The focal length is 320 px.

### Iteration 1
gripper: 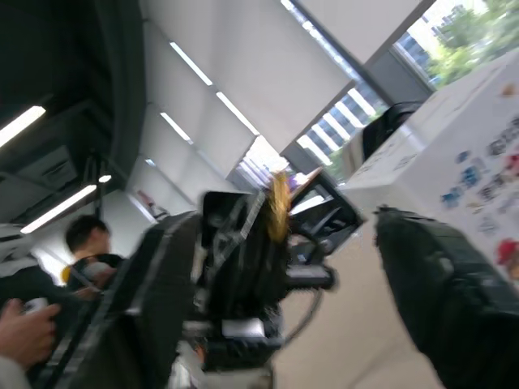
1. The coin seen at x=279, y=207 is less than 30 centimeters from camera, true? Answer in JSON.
{"value": true}

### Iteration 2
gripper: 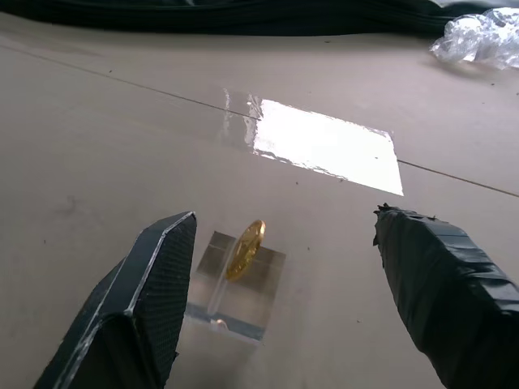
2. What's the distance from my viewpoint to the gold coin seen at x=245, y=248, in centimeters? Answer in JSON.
{"value_cm": 13.3}
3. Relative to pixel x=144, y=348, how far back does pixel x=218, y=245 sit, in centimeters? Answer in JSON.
{"value_cm": 8.2}
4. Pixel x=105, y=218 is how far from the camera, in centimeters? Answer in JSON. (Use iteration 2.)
{"value_cm": 15.1}
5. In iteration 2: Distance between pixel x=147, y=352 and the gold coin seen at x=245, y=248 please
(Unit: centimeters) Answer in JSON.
{"value_cm": 7.3}
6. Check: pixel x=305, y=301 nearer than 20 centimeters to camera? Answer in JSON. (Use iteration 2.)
{"value": true}
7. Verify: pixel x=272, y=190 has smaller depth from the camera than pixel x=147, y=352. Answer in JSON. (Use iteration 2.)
{"value": false}
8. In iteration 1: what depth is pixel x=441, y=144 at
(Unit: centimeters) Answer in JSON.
{"value_cm": 22.4}
